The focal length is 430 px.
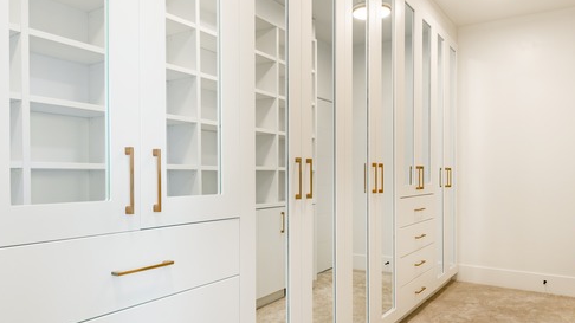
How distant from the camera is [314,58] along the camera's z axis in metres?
2.14

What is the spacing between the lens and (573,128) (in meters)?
3.87

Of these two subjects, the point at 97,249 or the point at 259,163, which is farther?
the point at 259,163

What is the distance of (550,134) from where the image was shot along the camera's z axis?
157 inches

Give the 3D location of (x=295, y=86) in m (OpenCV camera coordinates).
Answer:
(0.04, -0.34, 1.98)

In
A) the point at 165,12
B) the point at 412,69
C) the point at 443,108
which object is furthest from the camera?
the point at 443,108

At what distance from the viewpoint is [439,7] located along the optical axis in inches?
157

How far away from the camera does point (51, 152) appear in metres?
1.18

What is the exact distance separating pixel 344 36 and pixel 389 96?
707 mm

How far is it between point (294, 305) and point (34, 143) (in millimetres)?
1264

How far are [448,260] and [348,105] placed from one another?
248cm

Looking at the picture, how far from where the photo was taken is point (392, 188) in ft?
9.55

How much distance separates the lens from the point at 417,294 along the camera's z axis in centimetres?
333

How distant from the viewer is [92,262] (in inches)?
48.2

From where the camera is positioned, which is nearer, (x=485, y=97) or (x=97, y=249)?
(x=97, y=249)

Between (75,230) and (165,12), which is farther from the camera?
(165,12)

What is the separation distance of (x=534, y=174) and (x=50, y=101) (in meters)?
4.22

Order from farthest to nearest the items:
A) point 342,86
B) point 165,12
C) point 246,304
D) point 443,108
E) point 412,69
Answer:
point 443,108
point 412,69
point 342,86
point 246,304
point 165,12

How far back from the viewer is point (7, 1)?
107cm

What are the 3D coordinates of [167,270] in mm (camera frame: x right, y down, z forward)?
(-385, 353, 1419)

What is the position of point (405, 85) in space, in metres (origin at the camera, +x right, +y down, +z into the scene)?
(0.89, -0.57, 3.19)

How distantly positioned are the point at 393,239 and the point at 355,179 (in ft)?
2.16

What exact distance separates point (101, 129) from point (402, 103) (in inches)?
91.3
